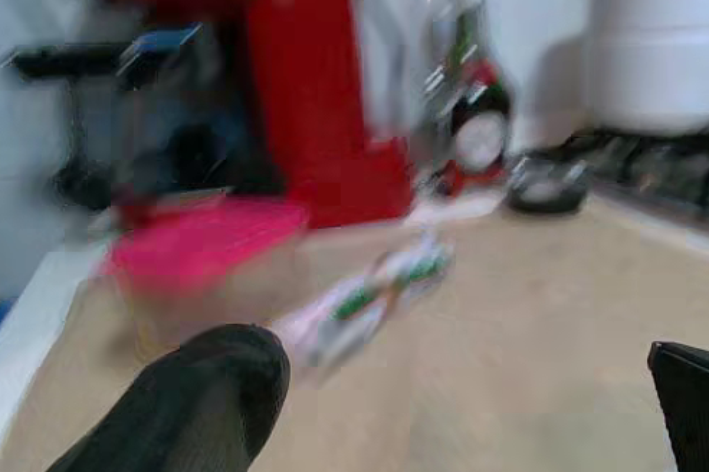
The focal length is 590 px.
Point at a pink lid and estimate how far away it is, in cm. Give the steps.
Position in the image: (184, 261)
Edge pixels: (120, 277), (303, 211)
Apparent span = sqrt((303 - 120)^2 + (277 - 211)^2) = 195 px
Real span: about 10.0 cm
Depth = focal length * real span / apparent span = 590 * 10.0 / 195 = 30.3 cm
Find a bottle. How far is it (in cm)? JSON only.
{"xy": [482, 102], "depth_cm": 63.1}
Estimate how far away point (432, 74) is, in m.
0.61
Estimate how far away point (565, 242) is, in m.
0.45
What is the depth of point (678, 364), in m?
0.10
